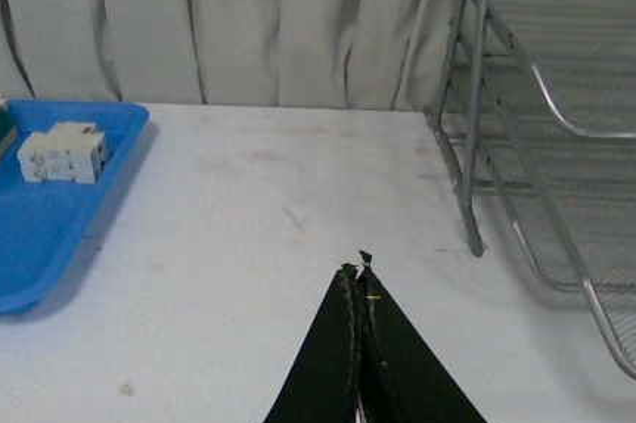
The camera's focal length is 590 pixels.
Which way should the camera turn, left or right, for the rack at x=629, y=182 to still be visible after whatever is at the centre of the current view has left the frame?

right

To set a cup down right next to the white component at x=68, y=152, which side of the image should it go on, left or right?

left

